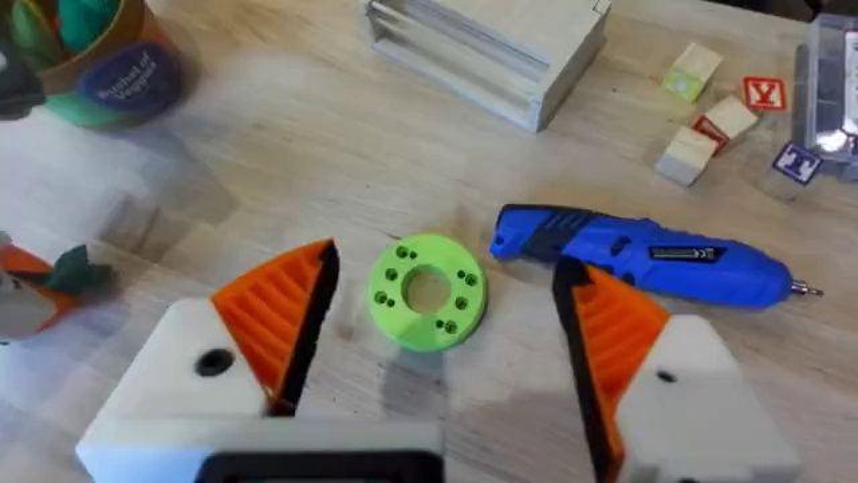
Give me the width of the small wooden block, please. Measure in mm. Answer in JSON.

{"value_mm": 32}

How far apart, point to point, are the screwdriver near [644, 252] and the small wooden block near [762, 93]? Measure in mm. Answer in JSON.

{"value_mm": 177}

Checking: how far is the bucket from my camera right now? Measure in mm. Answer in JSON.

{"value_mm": 386}

